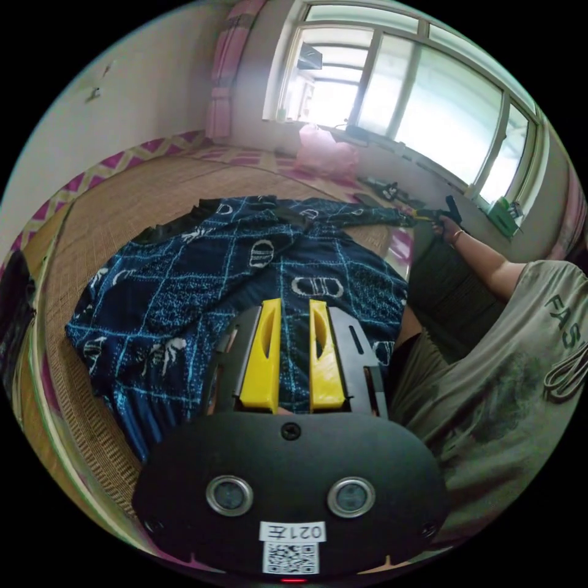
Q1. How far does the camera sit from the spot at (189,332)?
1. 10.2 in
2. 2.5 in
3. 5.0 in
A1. 1

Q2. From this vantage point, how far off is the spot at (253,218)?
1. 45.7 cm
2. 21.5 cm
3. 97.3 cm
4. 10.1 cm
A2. 1

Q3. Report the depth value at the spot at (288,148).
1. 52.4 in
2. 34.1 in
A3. 1

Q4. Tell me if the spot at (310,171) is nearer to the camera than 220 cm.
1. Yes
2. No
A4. 1

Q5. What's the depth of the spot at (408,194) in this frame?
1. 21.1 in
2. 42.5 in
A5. 2

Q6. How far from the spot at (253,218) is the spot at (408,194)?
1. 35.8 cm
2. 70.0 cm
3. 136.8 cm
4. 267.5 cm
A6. 3

